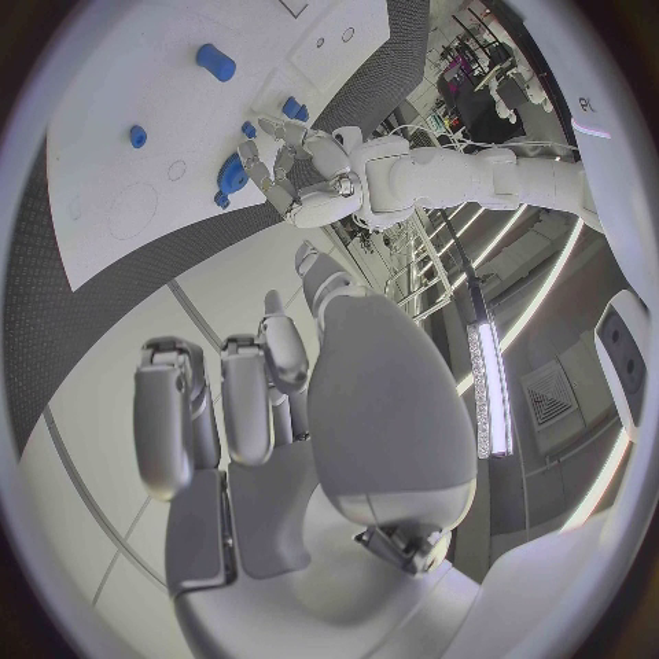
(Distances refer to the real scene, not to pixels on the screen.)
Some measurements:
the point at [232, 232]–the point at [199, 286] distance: 80.0 centimetres
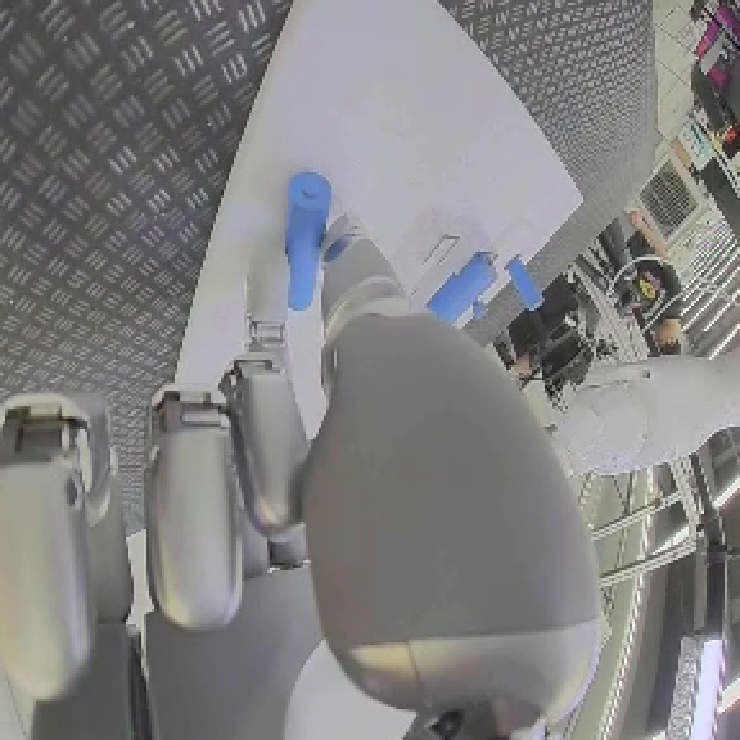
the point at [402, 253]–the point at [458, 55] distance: 9.3 centimetres
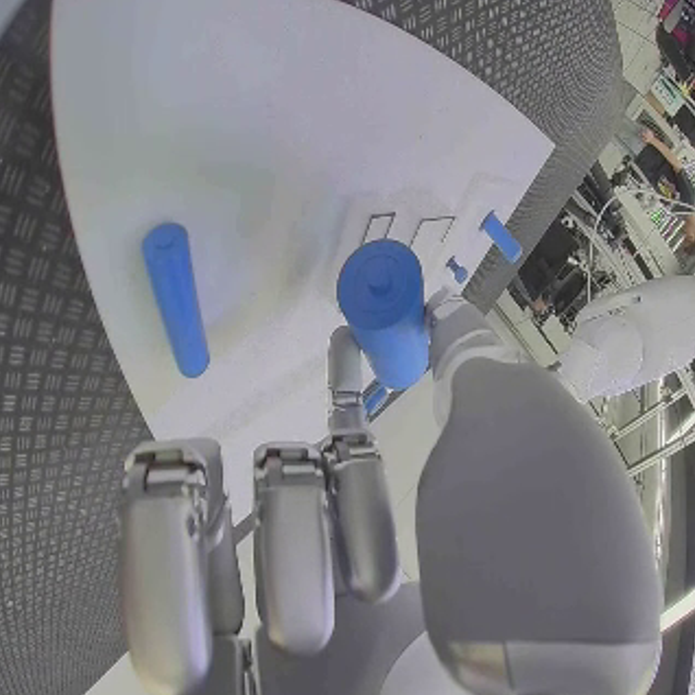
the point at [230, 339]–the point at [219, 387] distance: 2.9 centimetres
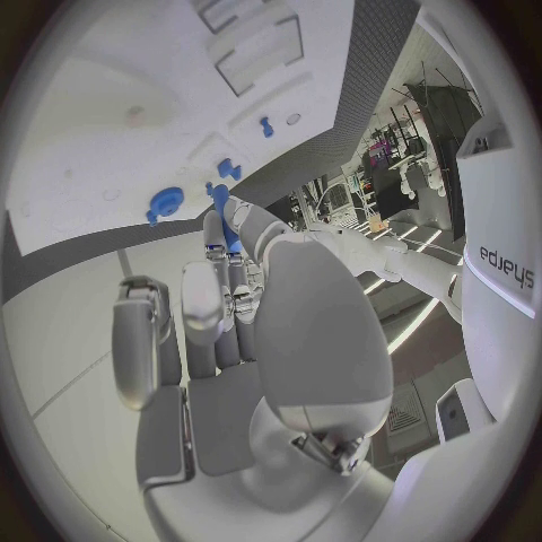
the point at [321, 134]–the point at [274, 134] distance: 13.5 centimetres
